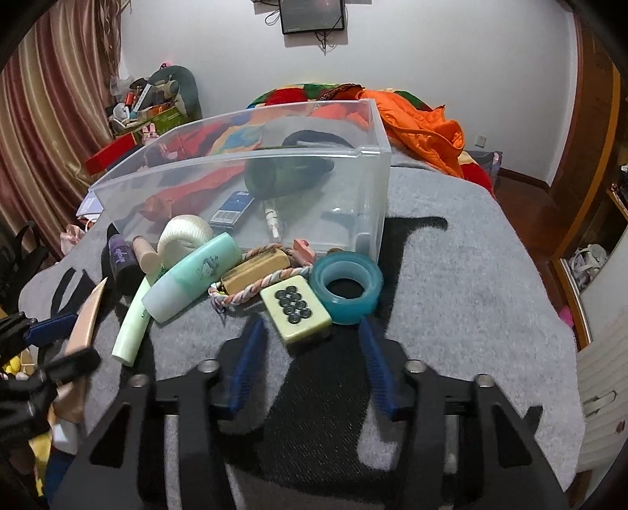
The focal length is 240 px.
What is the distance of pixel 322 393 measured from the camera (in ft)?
0.326

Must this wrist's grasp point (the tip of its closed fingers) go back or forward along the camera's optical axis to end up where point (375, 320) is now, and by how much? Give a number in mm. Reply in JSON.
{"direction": "back", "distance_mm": 21}

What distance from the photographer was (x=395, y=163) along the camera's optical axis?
35.8 centimetres

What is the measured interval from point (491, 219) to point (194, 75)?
6.897ft

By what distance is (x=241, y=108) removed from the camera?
5.101ft

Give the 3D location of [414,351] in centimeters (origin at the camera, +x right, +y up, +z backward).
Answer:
(5.4, -4.7, -11.1)

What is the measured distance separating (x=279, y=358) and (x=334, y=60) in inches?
69.76

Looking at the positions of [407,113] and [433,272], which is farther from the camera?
[407,113]

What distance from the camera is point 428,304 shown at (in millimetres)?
128

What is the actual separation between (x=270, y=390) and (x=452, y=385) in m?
0.078

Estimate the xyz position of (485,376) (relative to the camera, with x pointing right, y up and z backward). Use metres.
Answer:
(0.064, -0.042, -0.063)

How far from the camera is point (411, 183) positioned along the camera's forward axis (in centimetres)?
21.1

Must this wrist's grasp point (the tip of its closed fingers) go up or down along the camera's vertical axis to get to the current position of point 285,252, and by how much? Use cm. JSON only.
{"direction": "up", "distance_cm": 4.2}

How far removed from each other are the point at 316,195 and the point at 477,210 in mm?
168

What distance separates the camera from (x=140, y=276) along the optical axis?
146 millimetres

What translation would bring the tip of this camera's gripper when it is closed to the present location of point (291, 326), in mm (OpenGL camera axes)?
(-9, 6, 21)

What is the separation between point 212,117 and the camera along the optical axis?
0.805ft

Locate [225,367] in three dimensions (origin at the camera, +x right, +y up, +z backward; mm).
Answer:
(-30, -39, -78)

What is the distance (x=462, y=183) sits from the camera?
229mm

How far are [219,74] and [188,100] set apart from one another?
1.009ft

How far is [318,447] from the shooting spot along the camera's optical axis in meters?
0.081

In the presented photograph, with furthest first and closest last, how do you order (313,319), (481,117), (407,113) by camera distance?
(481,117) → (407,113) → (313,319)

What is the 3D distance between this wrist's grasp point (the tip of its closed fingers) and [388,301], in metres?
0.047

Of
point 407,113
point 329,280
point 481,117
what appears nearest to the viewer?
point 329,280

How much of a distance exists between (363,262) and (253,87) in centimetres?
186.2

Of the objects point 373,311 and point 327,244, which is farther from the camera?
point 327,244

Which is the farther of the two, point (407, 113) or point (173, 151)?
point (407, 113)
